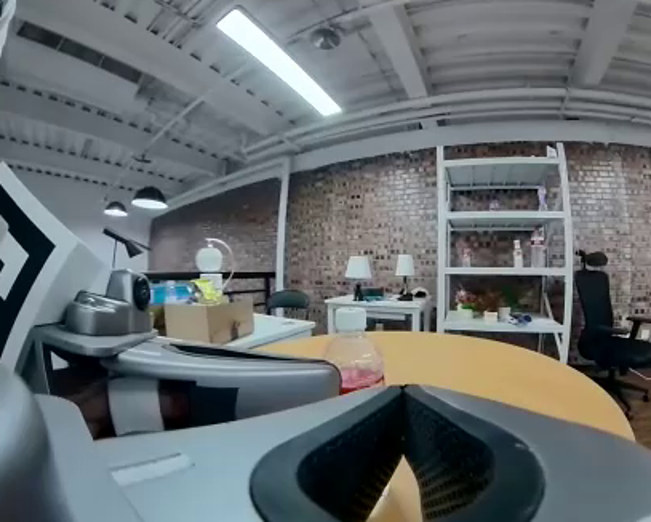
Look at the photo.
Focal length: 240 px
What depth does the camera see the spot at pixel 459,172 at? 1722 mm
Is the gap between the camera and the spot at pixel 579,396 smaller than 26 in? yes
